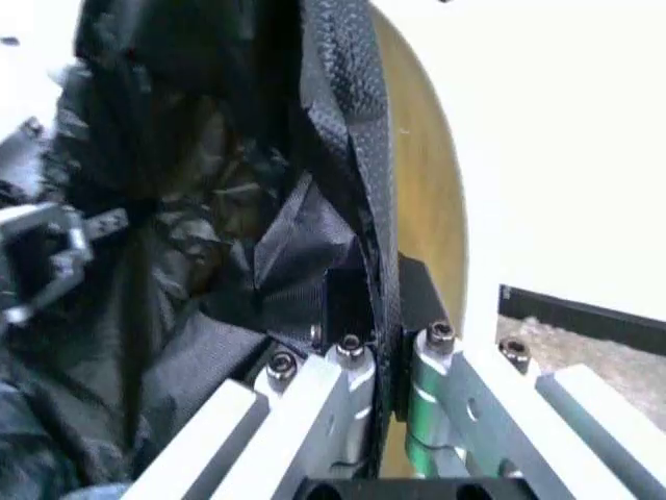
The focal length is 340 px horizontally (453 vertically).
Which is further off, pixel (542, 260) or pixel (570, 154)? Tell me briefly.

Probably pixel (542, 260).

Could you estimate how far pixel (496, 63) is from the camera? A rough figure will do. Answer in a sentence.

It's about 37 cm away.

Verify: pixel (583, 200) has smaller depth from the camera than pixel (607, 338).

Yes

